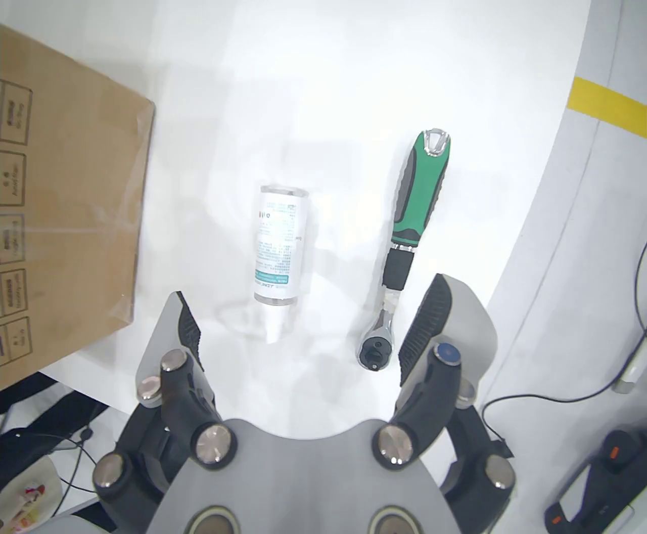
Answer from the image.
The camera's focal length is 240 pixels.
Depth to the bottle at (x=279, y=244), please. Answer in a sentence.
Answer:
It's roughly 194 mm from the lens.
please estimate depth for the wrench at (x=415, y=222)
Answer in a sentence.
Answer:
Its depth is about 188 mm.
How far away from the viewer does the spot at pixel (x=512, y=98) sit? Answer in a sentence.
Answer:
It's roughly 177 mm from the lens.
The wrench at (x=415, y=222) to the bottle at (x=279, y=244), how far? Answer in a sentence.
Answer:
That's roughly 107 mm.
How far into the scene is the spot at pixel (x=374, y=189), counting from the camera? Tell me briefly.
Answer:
Around 208 mm.
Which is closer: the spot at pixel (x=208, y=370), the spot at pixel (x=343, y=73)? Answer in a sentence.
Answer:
It looks like the spot at pixel (x=343, y=73) is nearer.
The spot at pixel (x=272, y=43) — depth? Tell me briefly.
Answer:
About 192 mm.
